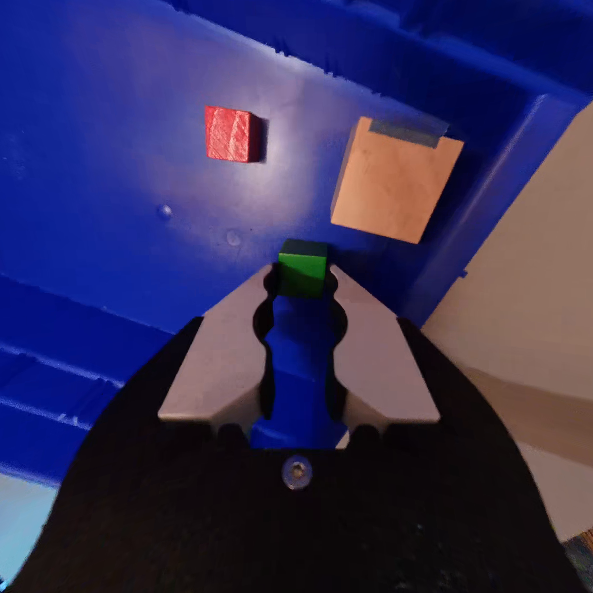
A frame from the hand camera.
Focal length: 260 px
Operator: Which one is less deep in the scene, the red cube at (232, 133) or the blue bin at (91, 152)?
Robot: Going with the red cube.
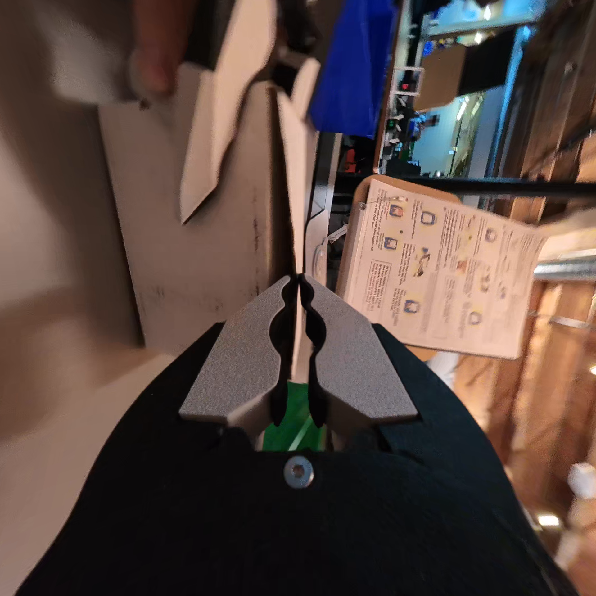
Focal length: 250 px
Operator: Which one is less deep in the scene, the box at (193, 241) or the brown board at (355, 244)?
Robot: Going with the box.
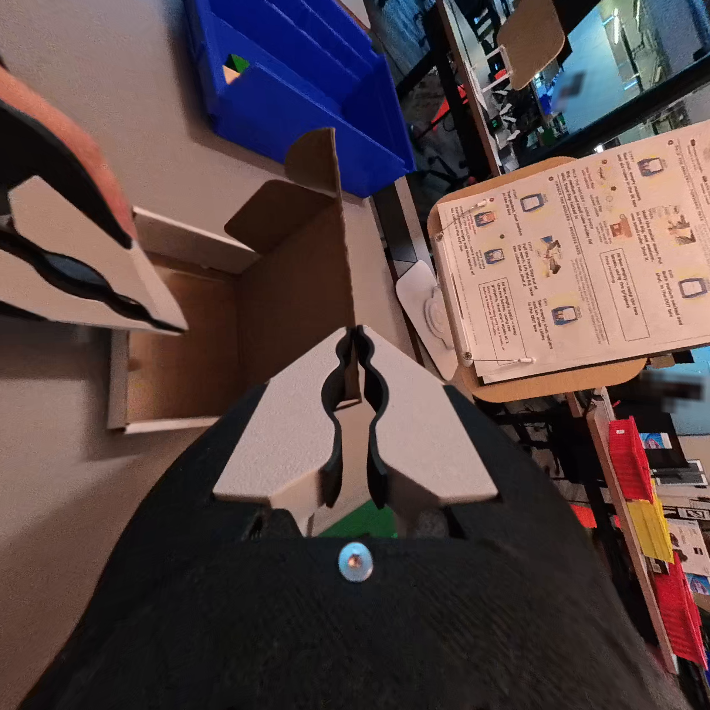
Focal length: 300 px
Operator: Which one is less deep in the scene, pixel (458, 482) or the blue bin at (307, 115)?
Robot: Going with pixel (458, 482).
